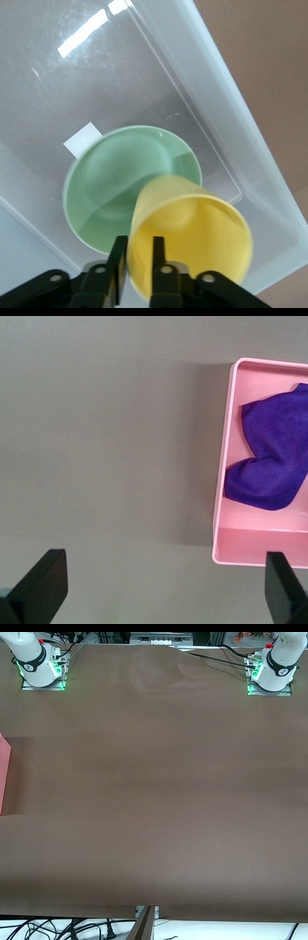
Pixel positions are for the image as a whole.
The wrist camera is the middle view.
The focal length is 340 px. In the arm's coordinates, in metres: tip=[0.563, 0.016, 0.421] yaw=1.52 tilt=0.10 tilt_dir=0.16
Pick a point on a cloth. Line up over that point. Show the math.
Cloth: pixel (277, 448)
Going straight down, the gripper lands at: (178, 419)
Gap right in the picture ≈ 0.158 m
Gap up in the picture ≈ -0.042 m
Picture right, in the arm's axes = (cos(yaw), sin(yaw)) = (cos(1.52), sin(1.52)) = (0.051, 0.999)
Picture up, in the arm's axes = (-sin(yaw), cos(yaw)) = (-0.999, 0.051)
Move = gap right × picture right + gap up × picture up = 0.158 × (0.051, 0.999) + (-0.042) × (-0.999, 0.051) = (0.050, 0.156) m
Target = tip + move = (0.563, 0.016) + (0.050, 0.156) = (0.613, 0.172) m
Length of the move = √(0.050² + 0.156²) = 0.164 m
Lined up to begin with (within 0.02 m)? 0.164 ≥ 0.02, so no
